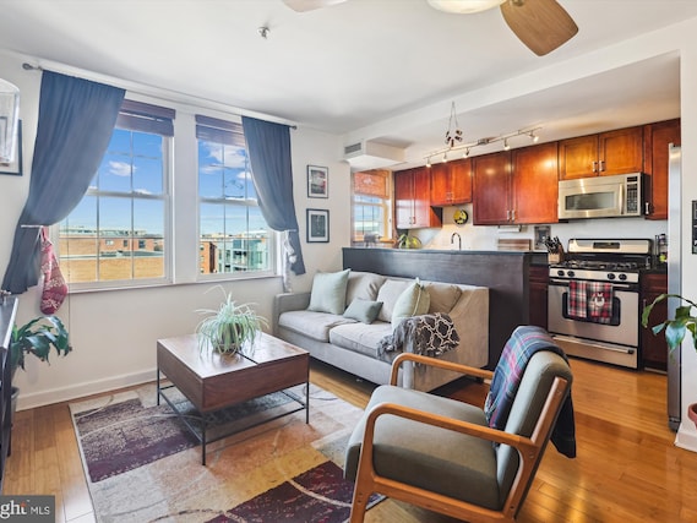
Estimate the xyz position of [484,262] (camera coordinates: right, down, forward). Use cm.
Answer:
(122, 1, 334)

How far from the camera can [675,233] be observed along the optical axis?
7.49 ft

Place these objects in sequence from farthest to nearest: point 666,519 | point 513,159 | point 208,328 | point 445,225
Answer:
point 445,225, point 513,159, point 208,328, point 666,519

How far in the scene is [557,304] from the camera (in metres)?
4.10

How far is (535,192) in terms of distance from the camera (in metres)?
4.50

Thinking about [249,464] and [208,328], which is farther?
[208,328]

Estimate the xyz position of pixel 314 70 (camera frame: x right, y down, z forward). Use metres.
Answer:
(-0.26, -1.49, 2.97)

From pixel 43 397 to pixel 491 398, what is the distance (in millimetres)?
3297

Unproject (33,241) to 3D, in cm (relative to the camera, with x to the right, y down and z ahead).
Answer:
(-231, -14, 288)

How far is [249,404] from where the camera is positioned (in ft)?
9.41

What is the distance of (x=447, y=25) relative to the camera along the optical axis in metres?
2.30

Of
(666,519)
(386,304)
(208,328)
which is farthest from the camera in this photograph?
(386,304)

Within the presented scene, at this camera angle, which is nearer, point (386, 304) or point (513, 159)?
point (386, 304)

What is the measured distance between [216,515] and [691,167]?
3185 mm

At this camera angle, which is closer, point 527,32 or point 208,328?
point 527,32

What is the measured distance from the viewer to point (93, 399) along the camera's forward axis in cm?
308

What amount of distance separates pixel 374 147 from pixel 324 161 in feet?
2.08

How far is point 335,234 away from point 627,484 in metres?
3.63

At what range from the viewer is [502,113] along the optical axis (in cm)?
341

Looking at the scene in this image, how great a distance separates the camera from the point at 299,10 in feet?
5.26

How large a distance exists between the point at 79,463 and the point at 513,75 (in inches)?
155

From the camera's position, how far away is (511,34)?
2364 millimetres

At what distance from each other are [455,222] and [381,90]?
2.81 m
